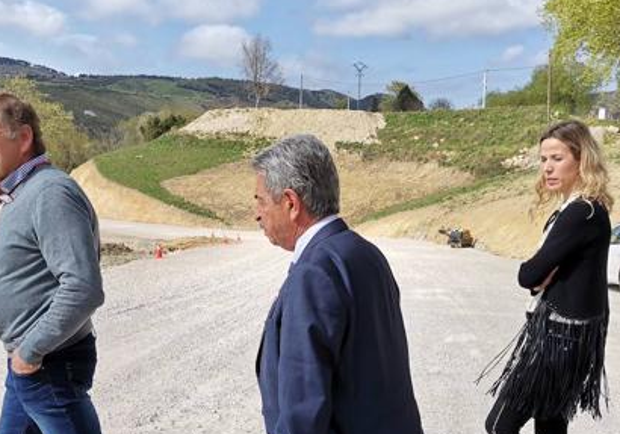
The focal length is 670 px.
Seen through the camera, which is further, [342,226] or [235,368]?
[235,368]

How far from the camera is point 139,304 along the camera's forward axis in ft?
33.2

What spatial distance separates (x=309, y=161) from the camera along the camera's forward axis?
210 cm

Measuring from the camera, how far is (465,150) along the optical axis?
5082cm

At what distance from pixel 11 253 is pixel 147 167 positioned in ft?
171

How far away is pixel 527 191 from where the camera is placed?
27924 millimetres

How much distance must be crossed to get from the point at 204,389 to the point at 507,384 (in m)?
3.47

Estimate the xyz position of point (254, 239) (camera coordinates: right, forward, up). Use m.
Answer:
(-2.31, 27.94, -0.97)

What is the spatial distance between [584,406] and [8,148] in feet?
9.47

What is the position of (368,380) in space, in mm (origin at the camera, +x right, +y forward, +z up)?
(180, 2022, -504)

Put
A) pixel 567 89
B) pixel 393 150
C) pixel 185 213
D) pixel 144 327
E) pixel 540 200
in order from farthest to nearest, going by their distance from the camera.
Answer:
1. pixel 567 89
2. pixel 393 150
3. pixel 185 213
4. pixel 144 327
5. pixel 540 200

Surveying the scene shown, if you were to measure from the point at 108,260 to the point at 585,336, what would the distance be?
14.9 m

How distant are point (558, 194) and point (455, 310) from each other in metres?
6.77

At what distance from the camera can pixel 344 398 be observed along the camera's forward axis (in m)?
2.01

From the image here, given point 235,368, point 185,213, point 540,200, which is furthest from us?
point 185,213

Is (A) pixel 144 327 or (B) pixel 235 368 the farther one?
(A) pixel 144 327

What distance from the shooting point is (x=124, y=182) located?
161ft

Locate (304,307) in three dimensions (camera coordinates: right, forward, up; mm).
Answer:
(-15, 1911, -263)

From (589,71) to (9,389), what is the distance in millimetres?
36102

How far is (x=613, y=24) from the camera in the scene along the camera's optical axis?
2853 cm

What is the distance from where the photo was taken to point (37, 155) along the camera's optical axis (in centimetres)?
287

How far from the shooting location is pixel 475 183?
39642 mm

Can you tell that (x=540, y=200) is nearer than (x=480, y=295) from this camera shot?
Yes
